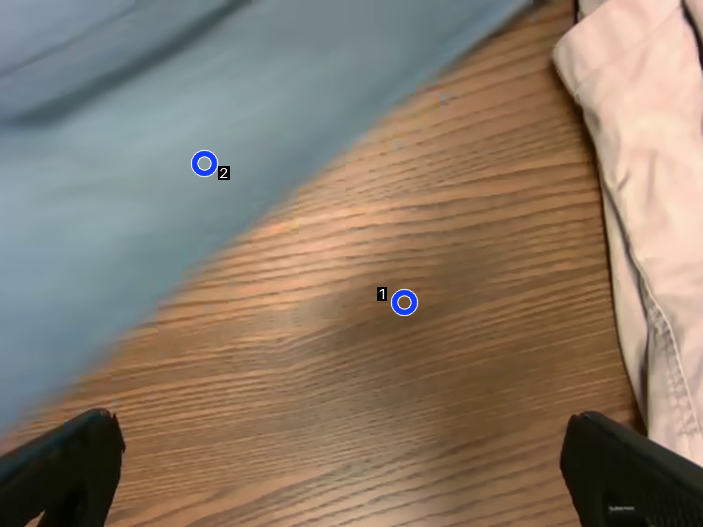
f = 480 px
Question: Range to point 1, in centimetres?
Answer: Roughly 30.5 centimetres

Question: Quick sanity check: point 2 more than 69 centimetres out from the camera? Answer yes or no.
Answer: No

